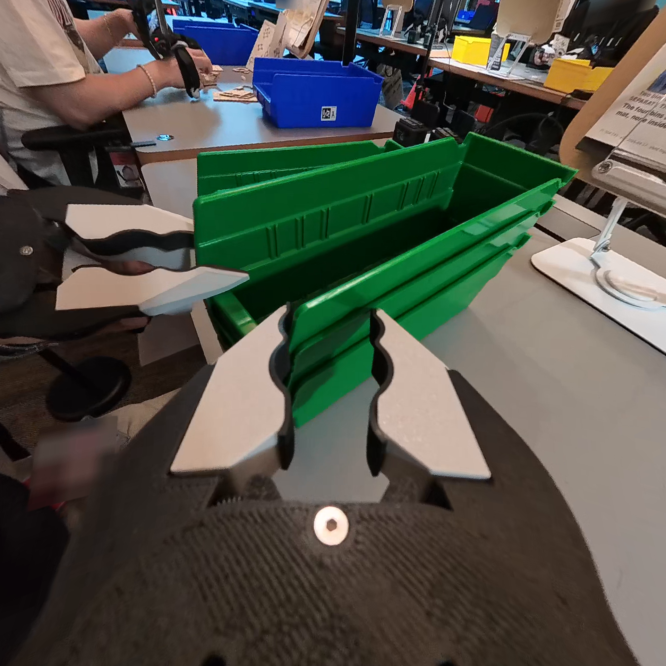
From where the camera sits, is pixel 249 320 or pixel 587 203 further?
pixel 587 203

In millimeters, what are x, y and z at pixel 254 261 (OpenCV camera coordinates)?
(-56, -51, 198)

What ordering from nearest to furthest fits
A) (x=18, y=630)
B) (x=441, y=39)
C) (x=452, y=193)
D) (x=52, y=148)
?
(x=18, y=630) → (x=452, y=193) → (x=52, y=148) → (x=441, y=39)

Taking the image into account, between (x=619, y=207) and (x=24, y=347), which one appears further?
(x=619, y=207)

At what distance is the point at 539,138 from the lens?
1490mm

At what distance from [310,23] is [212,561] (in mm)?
1281

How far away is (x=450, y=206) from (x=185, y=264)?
0.918 ft

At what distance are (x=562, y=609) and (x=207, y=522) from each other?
0.057m

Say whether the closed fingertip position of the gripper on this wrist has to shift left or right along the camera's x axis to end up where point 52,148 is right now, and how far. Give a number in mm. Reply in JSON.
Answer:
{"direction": "left", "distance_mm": 636}

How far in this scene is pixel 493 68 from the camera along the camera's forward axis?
1.644 m

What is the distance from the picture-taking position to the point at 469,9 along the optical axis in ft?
14.937

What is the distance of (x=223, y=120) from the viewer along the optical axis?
69.9cm

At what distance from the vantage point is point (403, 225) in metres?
0.287

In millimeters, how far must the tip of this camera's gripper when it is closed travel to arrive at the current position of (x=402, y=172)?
164

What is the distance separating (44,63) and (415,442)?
0.948m

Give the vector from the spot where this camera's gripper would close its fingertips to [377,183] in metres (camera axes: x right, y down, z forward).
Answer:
(0.036, -0.109, 0.077)

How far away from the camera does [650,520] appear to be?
0.217 metres

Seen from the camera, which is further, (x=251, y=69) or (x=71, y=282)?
(x=251, y=69)

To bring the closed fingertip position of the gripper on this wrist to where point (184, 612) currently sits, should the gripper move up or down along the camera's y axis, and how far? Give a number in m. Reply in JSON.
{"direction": "down", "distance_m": 0.055}

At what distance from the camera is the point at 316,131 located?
70.9cm

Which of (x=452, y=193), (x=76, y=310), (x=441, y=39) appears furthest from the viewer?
(x=441, y=39)

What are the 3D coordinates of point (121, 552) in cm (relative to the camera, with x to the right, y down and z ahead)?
(-3.8, 3.9, 5.0)

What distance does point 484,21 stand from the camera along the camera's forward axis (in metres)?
4.231

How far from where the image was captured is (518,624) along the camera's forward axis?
0.130 ft

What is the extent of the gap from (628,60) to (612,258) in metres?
0.255

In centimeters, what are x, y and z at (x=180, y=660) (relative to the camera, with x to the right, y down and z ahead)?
(-2.0, 4.3, 3.7)

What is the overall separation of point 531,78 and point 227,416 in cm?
232.7
